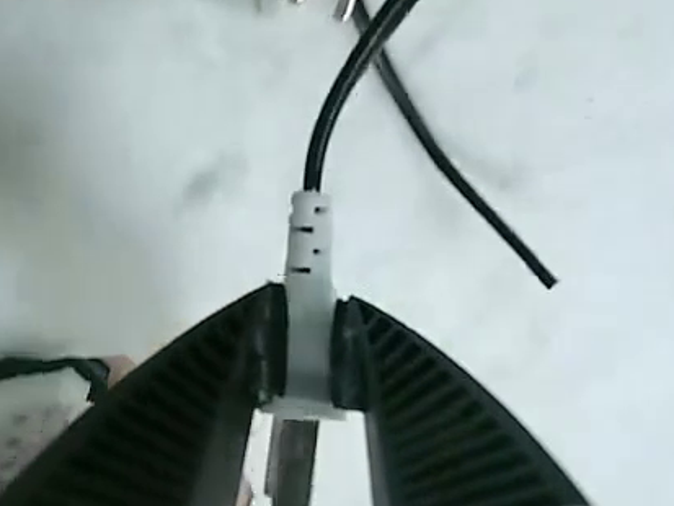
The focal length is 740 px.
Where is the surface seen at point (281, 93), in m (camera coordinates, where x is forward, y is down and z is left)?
(0.203, -0.044, 0.015)

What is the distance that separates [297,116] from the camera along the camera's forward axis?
206 millimetres

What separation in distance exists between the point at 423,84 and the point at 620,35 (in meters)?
0.055

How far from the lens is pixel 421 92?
0.205 m

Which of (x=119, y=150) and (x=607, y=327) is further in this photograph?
(x=607, y=327)

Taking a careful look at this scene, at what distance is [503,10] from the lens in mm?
196

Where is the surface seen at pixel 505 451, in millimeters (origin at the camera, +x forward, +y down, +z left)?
(94, 24, -21)

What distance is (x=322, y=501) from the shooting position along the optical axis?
266 mm

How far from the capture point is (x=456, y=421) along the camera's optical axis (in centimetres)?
9.9

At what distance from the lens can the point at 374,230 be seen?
22.2 centimetres

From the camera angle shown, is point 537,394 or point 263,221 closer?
point 263,221

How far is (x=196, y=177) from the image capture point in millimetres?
212

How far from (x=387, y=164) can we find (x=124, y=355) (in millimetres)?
103

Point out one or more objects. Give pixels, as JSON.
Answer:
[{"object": "white two-prong plug", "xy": [305, 252]}]

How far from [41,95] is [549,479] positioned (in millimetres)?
168

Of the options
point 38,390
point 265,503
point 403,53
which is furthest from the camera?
point 265,503

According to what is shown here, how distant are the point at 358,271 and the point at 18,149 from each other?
104 mm

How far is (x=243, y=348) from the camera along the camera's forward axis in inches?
4.50
